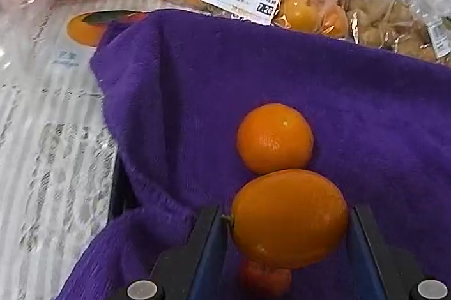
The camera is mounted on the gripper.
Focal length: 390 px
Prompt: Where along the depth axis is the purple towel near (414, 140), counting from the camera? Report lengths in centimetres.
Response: 26.4

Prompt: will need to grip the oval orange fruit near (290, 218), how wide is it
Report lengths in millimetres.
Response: 34

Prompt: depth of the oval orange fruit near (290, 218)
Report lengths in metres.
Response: 0.108

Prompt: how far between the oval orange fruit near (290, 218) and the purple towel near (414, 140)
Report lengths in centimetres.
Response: 18.0

